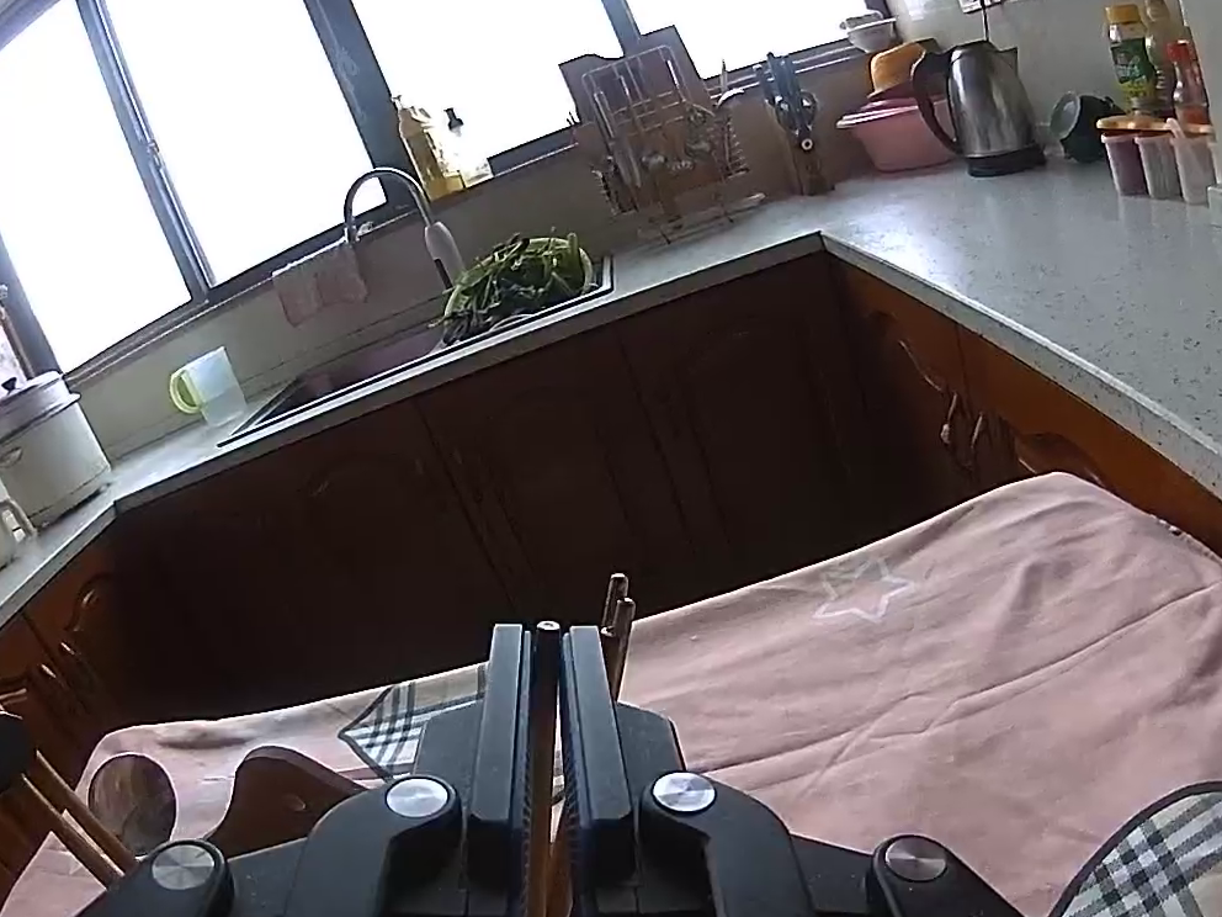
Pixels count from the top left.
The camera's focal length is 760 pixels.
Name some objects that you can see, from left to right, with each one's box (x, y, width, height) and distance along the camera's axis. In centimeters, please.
- green leafy vegetable: [443, 234, 152, 110]; 137.6 cm
- stainless steel electric kettle: [913, 41, 132, 135]; 97.3 cm
- spice jar: [1098, 117, 50, 79]; 64.7 cm

